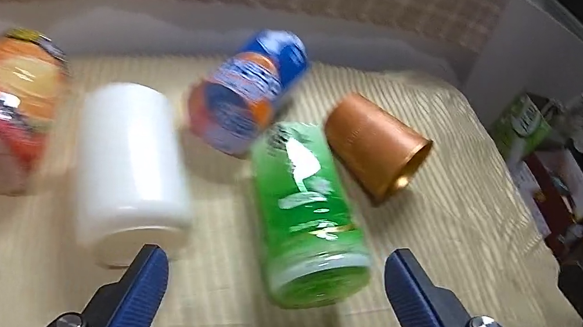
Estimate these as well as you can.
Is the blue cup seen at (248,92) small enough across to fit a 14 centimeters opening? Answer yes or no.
Yes
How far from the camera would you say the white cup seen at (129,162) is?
It's about 17.9 centimeters away.
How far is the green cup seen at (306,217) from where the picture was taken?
20.5 centimeters, roughly.
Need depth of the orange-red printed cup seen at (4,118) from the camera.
The depth is 16.5 centimeters.
